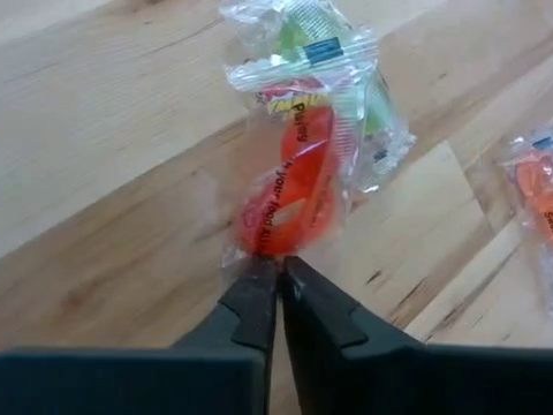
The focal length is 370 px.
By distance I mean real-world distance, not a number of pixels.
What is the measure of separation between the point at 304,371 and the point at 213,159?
5.3cm

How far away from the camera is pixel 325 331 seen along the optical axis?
6.6 cm

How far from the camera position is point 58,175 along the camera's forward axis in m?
0.078

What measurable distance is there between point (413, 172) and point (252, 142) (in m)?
0.052

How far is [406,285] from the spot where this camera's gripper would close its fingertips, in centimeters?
3.8

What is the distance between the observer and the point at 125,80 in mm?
85

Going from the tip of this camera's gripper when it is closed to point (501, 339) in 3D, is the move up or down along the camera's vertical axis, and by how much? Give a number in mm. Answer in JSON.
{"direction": "down", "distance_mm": 24}

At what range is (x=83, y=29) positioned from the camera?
0.268ft

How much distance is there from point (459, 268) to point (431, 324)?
0.067 feet

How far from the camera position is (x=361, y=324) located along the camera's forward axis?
68 millimetres

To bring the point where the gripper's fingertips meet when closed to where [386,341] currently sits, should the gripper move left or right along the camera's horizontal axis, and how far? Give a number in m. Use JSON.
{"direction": "right", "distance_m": 0.017}

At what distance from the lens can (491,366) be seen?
37mm

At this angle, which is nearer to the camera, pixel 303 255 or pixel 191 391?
pixel 191 391

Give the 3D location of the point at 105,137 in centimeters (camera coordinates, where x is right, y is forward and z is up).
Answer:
(-3.9, 8.3, 1.6)

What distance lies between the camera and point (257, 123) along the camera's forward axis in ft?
0.320

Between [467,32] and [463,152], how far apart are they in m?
0.041

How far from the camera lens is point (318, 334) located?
6.9 centimetres

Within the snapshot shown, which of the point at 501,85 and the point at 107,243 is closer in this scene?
the point at 107,243

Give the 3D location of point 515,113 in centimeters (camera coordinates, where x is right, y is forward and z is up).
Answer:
(8.3, 13.7, 3.3)

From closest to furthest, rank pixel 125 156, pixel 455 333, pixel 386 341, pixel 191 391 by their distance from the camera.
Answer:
pixel 191 391
pixel 386 341
pixel 125 156
pixel 455 333

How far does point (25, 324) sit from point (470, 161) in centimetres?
13.4

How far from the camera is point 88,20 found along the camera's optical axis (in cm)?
8.2

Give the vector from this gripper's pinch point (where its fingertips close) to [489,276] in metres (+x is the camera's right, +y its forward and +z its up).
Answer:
(0.069, 0.018, -0.003)

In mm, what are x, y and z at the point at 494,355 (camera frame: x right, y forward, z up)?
(21, 38, -15)

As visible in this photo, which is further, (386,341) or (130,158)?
(130,158)

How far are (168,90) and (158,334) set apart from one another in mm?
58

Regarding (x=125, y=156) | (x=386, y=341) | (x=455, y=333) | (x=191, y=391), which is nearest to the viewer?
(x=191, y=391)
